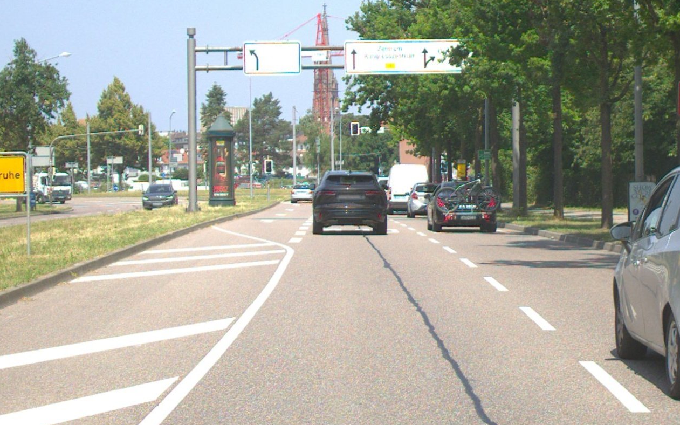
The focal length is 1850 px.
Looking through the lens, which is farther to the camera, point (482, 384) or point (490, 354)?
point (490, 354)

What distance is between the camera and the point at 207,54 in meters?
70.5

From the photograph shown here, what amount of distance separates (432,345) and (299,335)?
1455mm

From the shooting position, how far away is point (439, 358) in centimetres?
1470

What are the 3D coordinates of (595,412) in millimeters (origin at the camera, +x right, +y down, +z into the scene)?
(1592, 1244, 11518)

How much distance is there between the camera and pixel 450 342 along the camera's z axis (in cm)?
1599

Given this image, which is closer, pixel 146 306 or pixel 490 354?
pixel 490 354

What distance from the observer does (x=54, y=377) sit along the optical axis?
43.5 feet

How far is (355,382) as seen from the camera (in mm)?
12997

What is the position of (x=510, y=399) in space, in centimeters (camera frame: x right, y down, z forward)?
(112, 122, 1209)

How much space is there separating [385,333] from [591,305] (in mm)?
3957

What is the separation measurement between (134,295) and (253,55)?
48889 mm

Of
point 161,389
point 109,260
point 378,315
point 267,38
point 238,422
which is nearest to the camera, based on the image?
point 238,422

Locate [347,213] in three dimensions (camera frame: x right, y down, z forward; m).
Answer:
(0.18, 0.04, 46.47)

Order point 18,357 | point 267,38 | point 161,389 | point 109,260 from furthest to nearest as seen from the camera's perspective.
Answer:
1. point 267,38
2. point 109,260
3. point 18,357
4. point 161,389

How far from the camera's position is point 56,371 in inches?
537

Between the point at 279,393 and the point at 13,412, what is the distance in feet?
6.02

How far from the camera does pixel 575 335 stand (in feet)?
54.2

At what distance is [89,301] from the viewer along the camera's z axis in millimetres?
20874

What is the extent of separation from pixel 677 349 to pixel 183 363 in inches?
152

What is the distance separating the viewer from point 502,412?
11.4 metres

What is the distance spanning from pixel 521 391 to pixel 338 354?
8.97 ft
